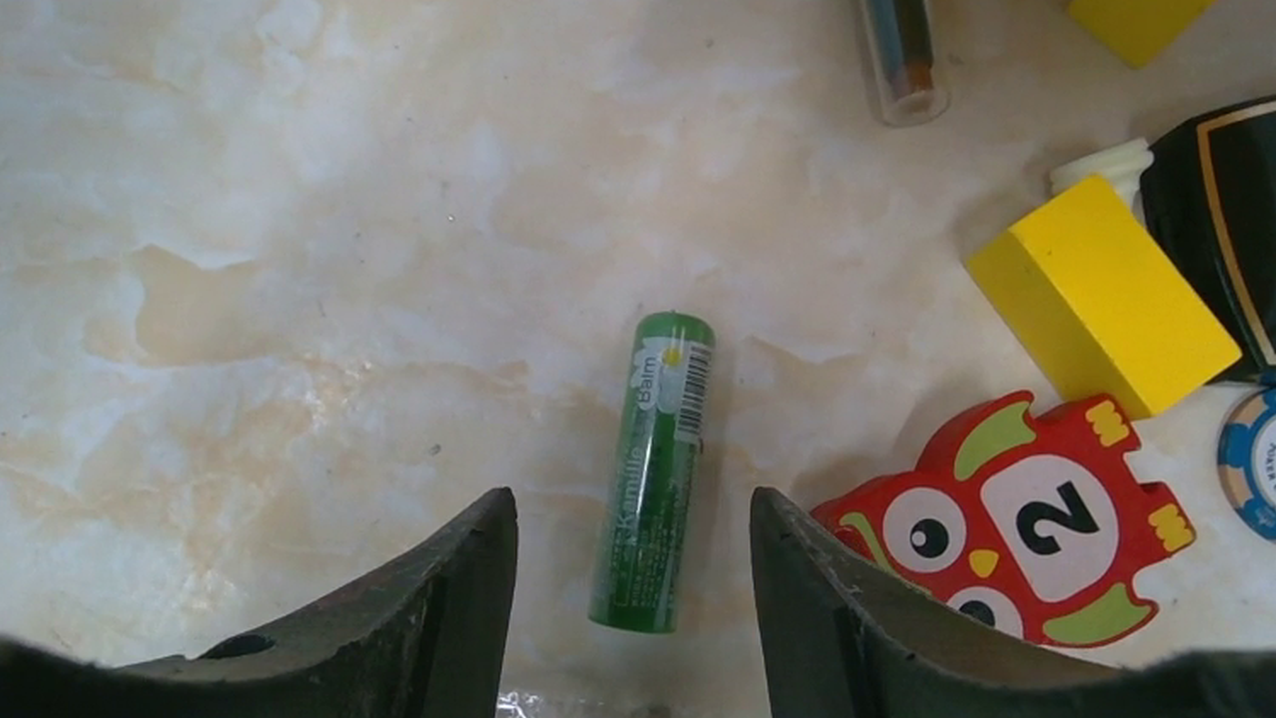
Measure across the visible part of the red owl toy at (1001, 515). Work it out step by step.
True size ≈ 5.3 cm
Endpoints: (944, 427), (1086, 645)
Size in the image = √((1086 - 944)² + (645 - 427)²) = 260 px
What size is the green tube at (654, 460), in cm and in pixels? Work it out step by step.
True size ≈ 6.8 cm
Endpoints: (630, 630), (676, 314)
Size in the image = √((676 - 630)² + (630 - 314)²) = 319 px
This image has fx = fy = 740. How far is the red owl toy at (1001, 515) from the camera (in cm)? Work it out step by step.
Distance = focal length × true size / size in the image = 740 × 5.3 / 260 = 15.1 cm
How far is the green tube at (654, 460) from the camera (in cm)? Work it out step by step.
Distance = focal length × true size / size in the image = 740 × 6.8 / 319 = 15.8 cm
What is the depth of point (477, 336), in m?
0.177
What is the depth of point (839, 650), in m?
0.083
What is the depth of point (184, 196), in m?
0.182
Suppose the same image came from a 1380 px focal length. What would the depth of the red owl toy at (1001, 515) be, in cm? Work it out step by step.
Distance = focal length × true size / size in the image = 1380 × 5.3 / 260 = 28.1 cm
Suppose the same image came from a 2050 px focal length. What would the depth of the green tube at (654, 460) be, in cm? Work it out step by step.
Distance = focal length × true size / size in the image = 2050 × 6.8 / 319 = 43.7 cm
